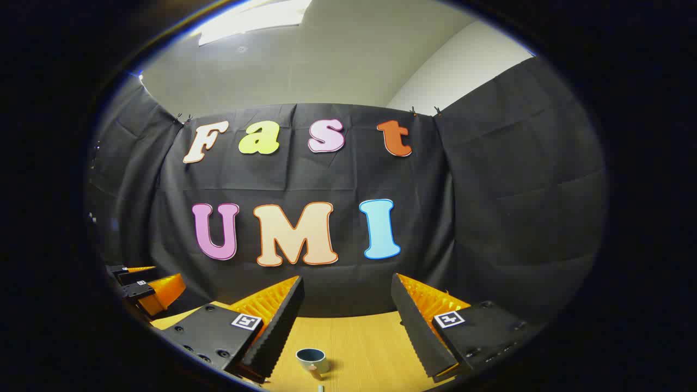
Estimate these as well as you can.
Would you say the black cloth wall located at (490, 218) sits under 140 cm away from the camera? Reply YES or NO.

YES

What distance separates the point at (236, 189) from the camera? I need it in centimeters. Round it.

It's roughly 70 cm from the lens.

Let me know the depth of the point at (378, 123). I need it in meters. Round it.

It's about 1.00 m away.

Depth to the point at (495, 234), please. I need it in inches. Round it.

The camera is 22 in from the point at (495, 234).

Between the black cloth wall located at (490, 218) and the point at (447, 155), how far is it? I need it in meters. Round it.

~0.53 m

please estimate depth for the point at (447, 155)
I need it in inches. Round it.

Close to 37 in.

